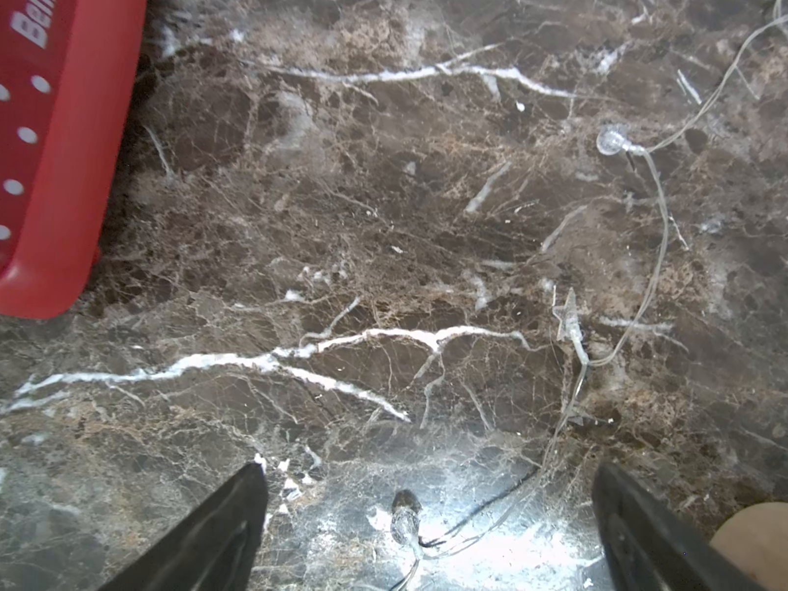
Lining my fingers up with the red perforated basket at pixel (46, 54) takes a sideways move of 7.1 inches to the left.
The gripper's remaining advance to be level with the red perforated basket is 5.0 inches.
According to the wrist camera, the red perforated basket sits relative to the claw's center line at 4.5 inches up.
